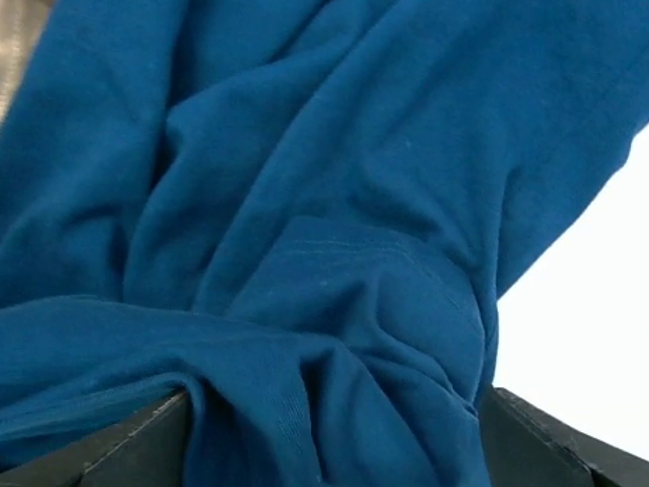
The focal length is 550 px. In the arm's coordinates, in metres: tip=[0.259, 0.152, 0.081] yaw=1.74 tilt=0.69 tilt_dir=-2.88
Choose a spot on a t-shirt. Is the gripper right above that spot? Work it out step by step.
T-shirt: pixel (317, 338)
Where the gripper would land: (341, 394)
Offset right in the image ≈ -0.008 m
Offset up in the image ≈ 0.014 m
Image right, in the arm's axes = (cos(yaw), sin(yaw)) = (cos(1.74), sin(1.74)) = (-0.168, 0.986)
Image up, in the arm's axes = (-sin(yaw), cos(yaw)) = (-0.986, -0.168)
Move = offset right · image right + offset up · image up = -0.008 · (-0.168, 0.986) + 0.014 · (-0.986, -0.168) = (-0.012, -0.010) m
New position = tip + move = (0.259, 0.152) + (-0.012, -0.010) = (0.247, 0.142) m
Distance to move = √((-0.012)² + (-0.010)²) = 0.016 m
Lined up (within 0.02 m)? 0.016 < 0.02, so yes
